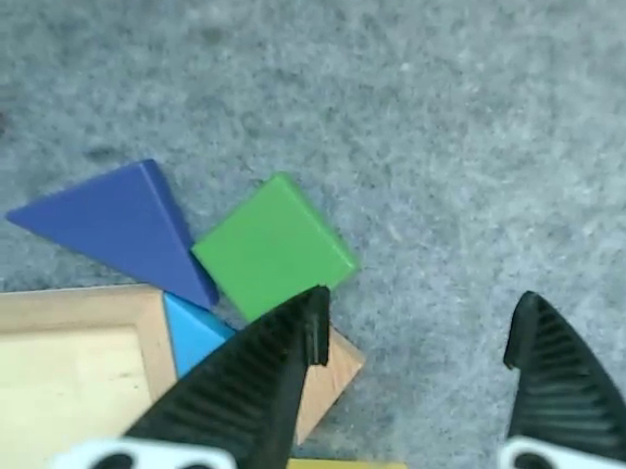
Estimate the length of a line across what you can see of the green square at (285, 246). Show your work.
Real span ~ 3.6 cm
Edges: (226, 296), (321, 217)
Span in pixels = sqrt((321 - 226)**2 + (296 - 217)**2) = 124 px
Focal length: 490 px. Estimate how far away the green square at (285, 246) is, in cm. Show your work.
Distance = focal length * real span / span in pixels = 490 * 3.6 / 124 = 14.2 cm
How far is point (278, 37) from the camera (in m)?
0.14
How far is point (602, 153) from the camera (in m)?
0.14
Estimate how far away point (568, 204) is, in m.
0.14
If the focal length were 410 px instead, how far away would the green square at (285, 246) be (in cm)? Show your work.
Distance = focal length * real span / span in pixels = 410 * 3.6 / 124 = 11.9 cm
